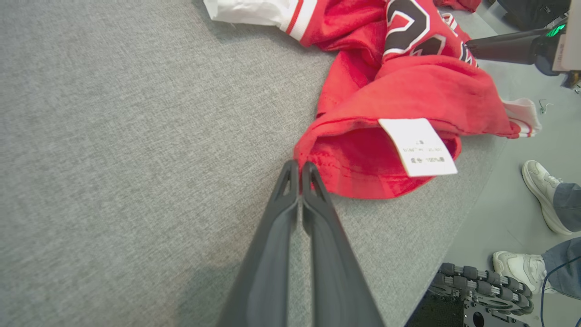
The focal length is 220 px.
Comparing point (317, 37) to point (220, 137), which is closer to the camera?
point (220, 137)

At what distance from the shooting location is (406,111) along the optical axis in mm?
112

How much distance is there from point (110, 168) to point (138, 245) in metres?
0.04

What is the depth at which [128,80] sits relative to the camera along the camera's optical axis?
119 millimetres

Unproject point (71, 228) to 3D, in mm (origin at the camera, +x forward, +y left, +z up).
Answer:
(88, 90, -30)

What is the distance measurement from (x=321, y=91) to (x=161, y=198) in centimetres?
12.1

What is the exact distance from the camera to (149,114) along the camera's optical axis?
115 mm

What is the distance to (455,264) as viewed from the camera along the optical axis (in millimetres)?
504

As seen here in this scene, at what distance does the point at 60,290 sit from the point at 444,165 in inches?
6.31

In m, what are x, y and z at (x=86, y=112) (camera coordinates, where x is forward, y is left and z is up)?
(0.106, 0.101, 0.022)

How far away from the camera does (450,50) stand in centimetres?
15.7

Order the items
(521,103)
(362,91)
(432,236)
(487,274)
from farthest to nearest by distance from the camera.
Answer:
(487,274) → (521,103) → (432,236) → (362,91)

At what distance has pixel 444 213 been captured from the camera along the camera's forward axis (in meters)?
0.18

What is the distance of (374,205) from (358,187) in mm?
21

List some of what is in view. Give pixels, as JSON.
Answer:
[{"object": "hem", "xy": [336, 181]}]

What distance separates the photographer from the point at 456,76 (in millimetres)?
132

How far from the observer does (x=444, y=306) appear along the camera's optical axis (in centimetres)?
35.0

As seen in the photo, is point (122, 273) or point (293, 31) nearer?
point (122, 273)
